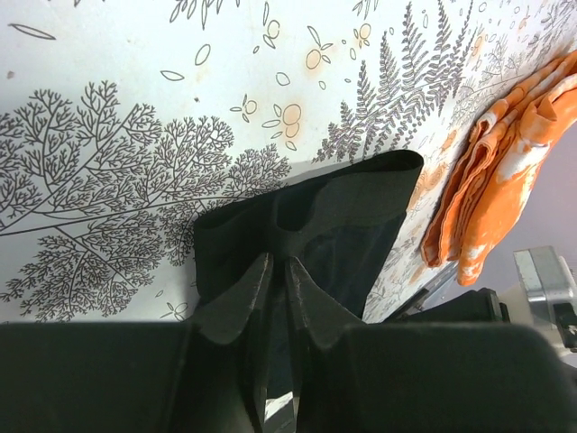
The distance between the lens and the surface at (545, 216) is 59.5 centimetres.
The camera sees the surface at (108, 112) at a depth of 10.2 centimetres.
Relative to the camera, the surface at (257, 106) sits at a depth of 14.0 centimetres.
Measured point to point, the surface at (545, 216) and the surface at (132, 378) are 73.0 centimetres apart.
